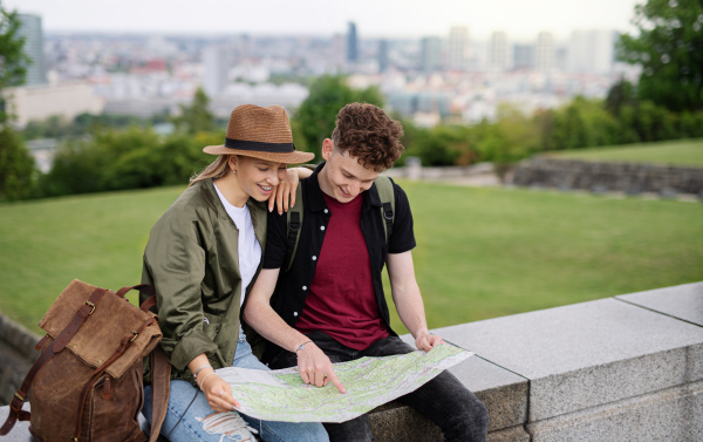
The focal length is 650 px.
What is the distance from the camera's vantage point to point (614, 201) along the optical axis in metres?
15.1

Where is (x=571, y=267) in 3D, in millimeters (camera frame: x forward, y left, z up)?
(9219, -3102, -662)

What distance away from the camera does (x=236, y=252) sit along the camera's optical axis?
2348 millimetres

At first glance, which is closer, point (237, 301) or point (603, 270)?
point (237, 301)

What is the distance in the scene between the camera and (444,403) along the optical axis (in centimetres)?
240

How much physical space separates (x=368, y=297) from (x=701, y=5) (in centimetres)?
1160

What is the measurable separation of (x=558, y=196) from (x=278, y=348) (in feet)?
48.8

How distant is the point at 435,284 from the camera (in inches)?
330

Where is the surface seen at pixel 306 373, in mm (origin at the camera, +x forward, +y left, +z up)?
(2271, 157, -530)

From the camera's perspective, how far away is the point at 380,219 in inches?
105

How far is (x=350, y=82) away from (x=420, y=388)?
40.3m

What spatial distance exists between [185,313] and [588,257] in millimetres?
8671

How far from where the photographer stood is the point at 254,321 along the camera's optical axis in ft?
8.04

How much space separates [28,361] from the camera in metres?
5.96

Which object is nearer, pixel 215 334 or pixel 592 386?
pixel 215 334

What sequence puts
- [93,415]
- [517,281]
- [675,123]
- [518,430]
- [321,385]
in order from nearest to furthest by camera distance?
[93,415] < [321,385] < [518,430] < [517,281] < [675,123]

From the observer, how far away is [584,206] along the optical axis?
14414 millimetres

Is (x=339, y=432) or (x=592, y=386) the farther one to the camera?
(x=592, y=386)

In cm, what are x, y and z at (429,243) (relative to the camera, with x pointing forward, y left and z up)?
(1109, -132, -38)

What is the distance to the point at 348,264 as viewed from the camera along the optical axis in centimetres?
262

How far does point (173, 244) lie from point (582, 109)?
56658 mm

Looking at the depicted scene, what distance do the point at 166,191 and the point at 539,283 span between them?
43.7ft

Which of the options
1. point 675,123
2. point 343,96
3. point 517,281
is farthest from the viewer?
point 675,123
